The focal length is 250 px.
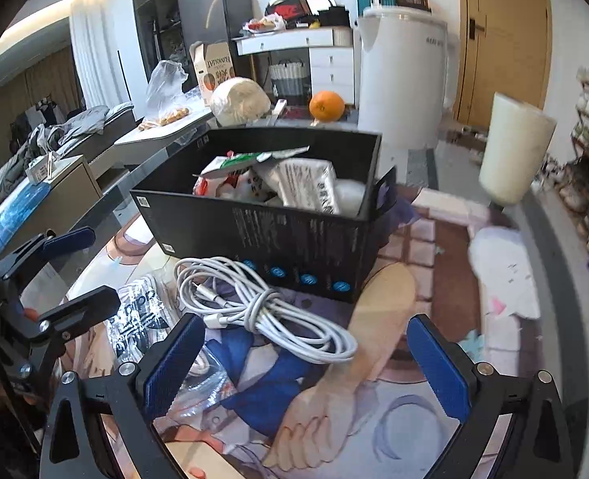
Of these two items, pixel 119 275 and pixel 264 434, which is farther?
pixel 119 275

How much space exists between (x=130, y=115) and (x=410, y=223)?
207.4cm

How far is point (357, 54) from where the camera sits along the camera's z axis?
1.38m

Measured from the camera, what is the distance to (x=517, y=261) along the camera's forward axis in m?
0.16

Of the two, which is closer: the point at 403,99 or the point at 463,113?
the point at 403,99

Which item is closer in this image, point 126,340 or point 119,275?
point 126,340

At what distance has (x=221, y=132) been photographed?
0.756 ft

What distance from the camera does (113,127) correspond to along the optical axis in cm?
130.4

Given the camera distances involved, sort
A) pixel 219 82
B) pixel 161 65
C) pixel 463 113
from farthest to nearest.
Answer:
pixel 463 113
pixel 219 82
pixel 161 65

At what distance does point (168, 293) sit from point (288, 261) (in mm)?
101

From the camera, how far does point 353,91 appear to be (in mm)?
1611

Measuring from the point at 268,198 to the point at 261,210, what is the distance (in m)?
0.11

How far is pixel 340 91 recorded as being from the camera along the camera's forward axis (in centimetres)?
165.7

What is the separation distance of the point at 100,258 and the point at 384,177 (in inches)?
11.81

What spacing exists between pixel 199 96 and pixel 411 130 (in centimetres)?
118.3

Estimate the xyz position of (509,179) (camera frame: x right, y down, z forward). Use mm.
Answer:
(243, -72, 196)

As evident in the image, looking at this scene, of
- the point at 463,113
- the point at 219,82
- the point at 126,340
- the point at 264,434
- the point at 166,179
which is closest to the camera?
the point at 264,434

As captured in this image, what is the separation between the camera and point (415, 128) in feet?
1.02

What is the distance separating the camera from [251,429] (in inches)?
4.19

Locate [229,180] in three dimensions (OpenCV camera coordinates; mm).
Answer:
(-61, -54, 220)

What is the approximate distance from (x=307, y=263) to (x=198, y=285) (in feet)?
0.27

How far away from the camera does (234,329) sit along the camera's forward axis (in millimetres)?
154

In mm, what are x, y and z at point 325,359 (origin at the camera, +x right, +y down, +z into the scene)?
(15, 60, 114)
